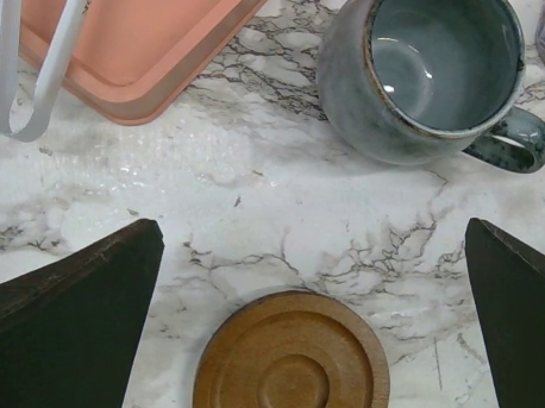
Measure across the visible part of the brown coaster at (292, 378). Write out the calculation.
Real size: about 10.4 cm
Opposite edges: (199, 368), (387, 368)
Apparent size = 387 - 199 = 188 px
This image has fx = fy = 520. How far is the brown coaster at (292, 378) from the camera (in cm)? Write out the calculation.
Depth = focal length * real size / apparent size = 520 * 10.4 / 188 = 28.8 cm
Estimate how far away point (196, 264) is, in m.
0.282
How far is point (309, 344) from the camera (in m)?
0.286
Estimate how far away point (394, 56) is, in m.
0.308
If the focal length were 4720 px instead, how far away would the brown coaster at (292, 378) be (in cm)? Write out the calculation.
Depth = focal length * real size / apparent size = 4720 * 10.4 / 188 = 261.1 cm
